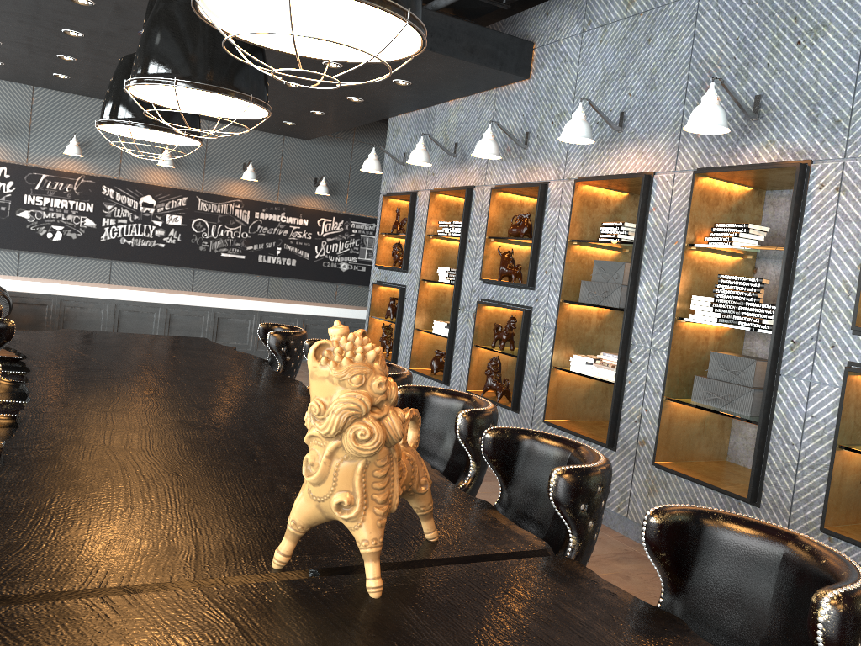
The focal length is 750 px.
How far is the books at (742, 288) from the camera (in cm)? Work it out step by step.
Edge pixels: (715, 285), (763, 290)
Physical size ~ 28.3 cm
Size in the image = sqrt((763 - 715)**2 + (290 - 285)**2) = 48 px
Distance = focal length * physical size / size in the image = 750 * 28.3 / 48 = 442.2 cm
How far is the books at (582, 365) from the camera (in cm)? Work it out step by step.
Edge pixels: (570, 363), (592, 365)
Physical size ~ 16.3 cm
Size in the image = sqrt((592 - 570)**2 + (365 - 363)**2) = 22 px
Distance = focal length * physical size / size in the image = 750 * 16.3 / 22 = 555.7 cm
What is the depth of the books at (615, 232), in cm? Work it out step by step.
Edge pixels: (600, 230), (634, 232)
Physical size ~ 24.3 cm
Size in the image = sqrt((634 - 600)**2 + (232 - 230)**2) = 34 px
Distance = focal length * physical size / size in the image = 750 * 24.3 / 34 = 536.0 cm
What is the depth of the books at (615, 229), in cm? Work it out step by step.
Edge pixels: (600, 229), (635, 229)
Physical size ~ 24.9 cm
Size in the image = 635 - 600 = 35 px
Distance = focal length * physical size / size in the image = 750 * 24.9 / 35 = 533.6 cm
